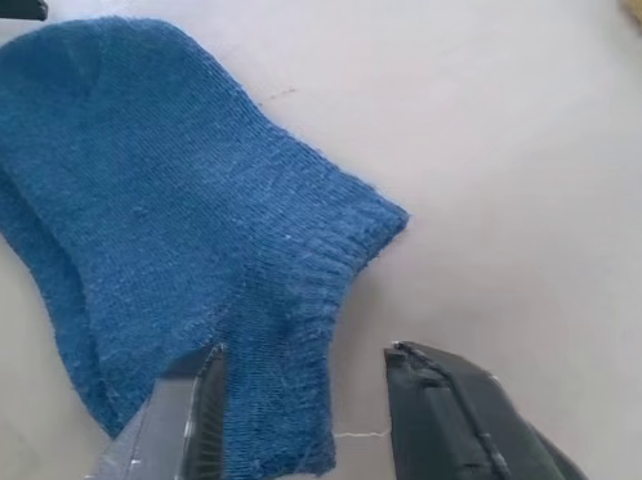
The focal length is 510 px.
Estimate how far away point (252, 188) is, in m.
0.136
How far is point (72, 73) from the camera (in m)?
0.160
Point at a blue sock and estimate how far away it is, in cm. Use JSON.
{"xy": [174, 225], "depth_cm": 13.8}
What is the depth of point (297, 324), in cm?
11.3
